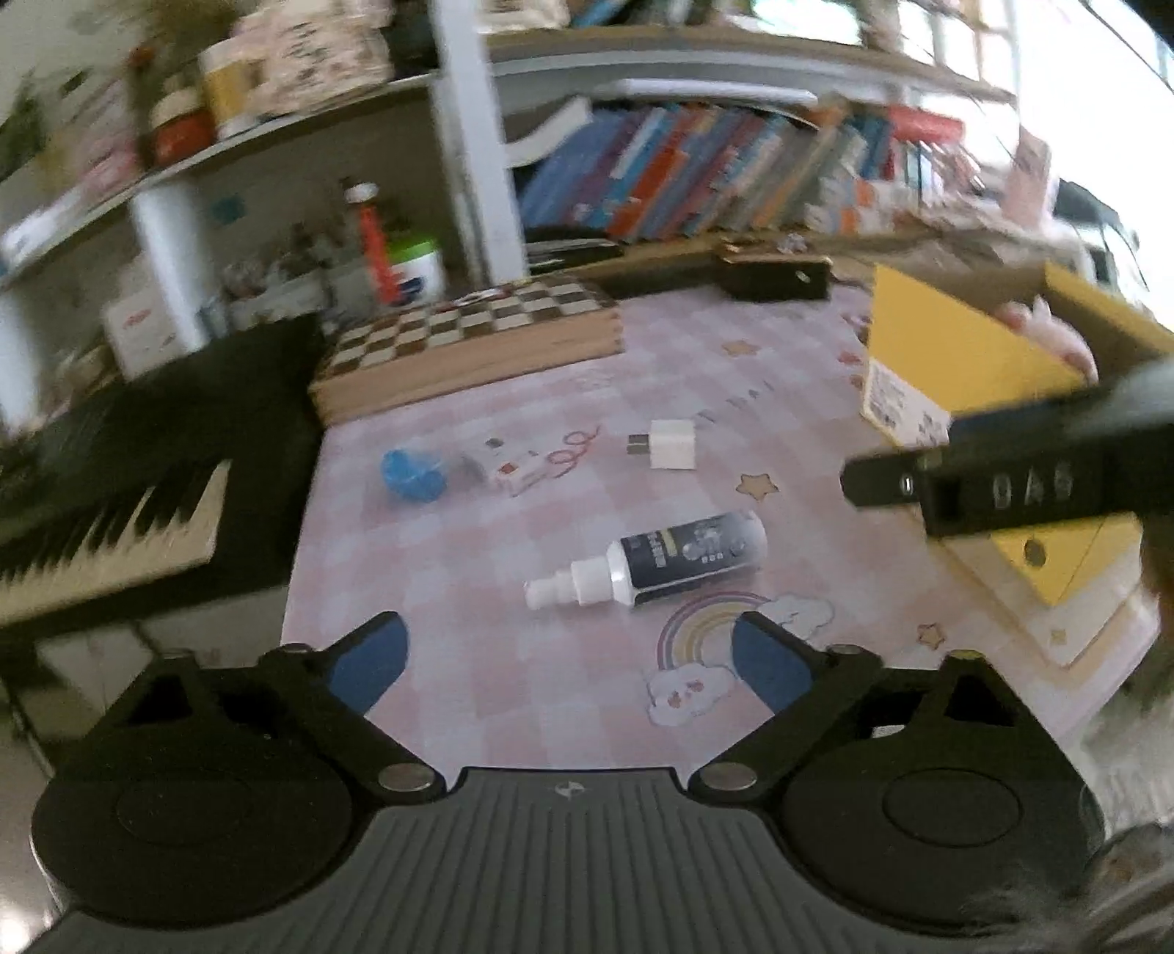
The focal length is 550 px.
Q: quick one: x, y, z of the blue clip from the camera in metres? axes x forward, y left, z up.
A: (0.345, 0.100, 0.008)
